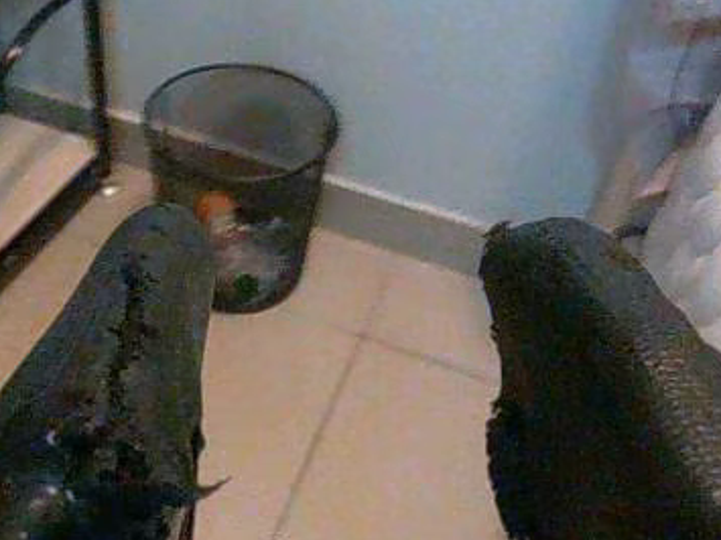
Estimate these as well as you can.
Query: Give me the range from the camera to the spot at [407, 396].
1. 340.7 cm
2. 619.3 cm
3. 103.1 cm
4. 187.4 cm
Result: 3.
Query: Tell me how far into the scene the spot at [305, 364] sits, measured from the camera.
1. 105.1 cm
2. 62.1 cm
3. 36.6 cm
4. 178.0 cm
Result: 1.
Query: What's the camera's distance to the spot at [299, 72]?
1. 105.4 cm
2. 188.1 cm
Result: 1.
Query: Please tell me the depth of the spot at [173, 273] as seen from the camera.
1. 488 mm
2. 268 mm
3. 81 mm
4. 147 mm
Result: 3.
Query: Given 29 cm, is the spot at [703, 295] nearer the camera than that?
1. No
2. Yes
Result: 1.
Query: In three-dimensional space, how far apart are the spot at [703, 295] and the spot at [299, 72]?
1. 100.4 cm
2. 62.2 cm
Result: 2.
